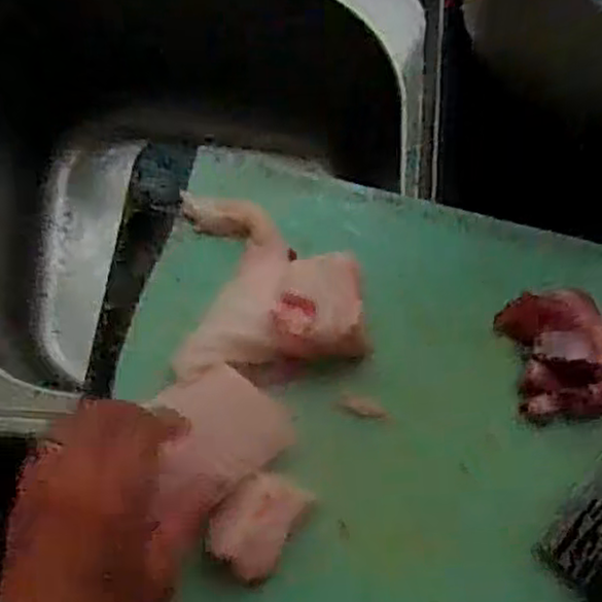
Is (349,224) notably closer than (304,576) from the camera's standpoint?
No

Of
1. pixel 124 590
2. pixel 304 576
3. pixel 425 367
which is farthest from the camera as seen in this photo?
pixel 425 367

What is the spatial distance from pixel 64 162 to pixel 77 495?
421mm

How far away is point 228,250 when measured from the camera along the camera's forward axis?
0.449 metres

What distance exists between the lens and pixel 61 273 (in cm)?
64.7

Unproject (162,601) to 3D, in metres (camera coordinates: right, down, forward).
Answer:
(-0.067, 0.142, 0.315)

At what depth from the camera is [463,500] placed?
42.5 cm

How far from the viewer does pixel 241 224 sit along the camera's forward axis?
451 mm

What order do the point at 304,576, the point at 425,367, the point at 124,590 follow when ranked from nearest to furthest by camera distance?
the point at 124,590, the point at 304,576, the point at 425,367

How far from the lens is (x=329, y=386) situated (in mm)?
430

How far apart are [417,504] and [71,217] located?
1.356ft

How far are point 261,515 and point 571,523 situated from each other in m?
0.196

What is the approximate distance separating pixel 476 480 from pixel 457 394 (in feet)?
0.184

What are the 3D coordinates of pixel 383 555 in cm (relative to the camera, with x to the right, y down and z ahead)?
(5.1, 15.8, 41.4)

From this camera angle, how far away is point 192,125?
0.684 metres

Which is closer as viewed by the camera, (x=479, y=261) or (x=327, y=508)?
(x=327, y=508)

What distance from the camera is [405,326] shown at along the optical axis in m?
0.448

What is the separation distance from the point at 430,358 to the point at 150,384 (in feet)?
0.570

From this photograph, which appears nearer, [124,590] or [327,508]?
[124,590]

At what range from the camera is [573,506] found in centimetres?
42.0

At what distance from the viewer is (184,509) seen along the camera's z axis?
1.116ft

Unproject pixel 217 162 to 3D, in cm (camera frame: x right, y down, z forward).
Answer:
(-5.1, -8.2, 46.9)
